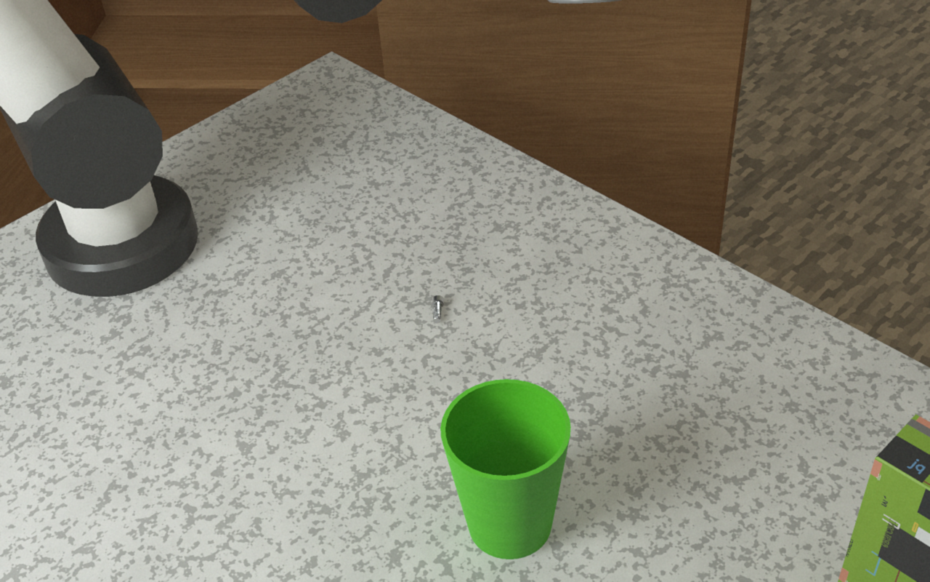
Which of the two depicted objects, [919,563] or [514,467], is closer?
[919,563]

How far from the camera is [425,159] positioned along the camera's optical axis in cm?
103.9

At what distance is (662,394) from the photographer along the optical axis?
0.82 m

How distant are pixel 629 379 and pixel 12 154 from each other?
0.93m

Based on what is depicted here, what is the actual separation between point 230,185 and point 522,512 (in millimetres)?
483

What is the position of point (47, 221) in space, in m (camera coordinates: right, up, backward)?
(-0.348, 0.058, -0.946)

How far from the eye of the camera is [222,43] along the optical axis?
5.017 feet

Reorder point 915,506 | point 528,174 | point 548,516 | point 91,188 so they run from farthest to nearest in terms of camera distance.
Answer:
point 528,174
point 91,188
point 548,516
point 915,506

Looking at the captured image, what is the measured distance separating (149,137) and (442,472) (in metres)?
0.34

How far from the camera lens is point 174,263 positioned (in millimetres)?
935

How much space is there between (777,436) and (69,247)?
22.42 inches

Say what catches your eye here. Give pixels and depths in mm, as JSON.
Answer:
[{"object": "cup", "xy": [507, 446], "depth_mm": 733}]

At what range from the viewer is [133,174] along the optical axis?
871 millimetres

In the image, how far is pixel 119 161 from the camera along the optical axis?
33.79 inches

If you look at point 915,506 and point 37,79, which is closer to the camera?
point 915,506

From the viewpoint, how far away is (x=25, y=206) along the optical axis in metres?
1.45

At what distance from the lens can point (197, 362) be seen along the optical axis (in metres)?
0.86

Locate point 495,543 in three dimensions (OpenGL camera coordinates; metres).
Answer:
(0.019, -0.157, -0.709)
